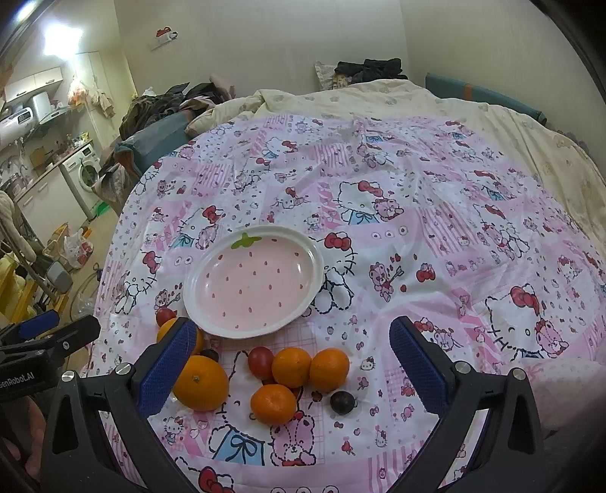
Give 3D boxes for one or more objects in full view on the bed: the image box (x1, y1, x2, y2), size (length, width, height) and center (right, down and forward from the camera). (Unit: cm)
orange fruit: [309, 348, 350, 392], [4.0, 3.6, 3.4], [2.8, 12.3, 20.7] cm

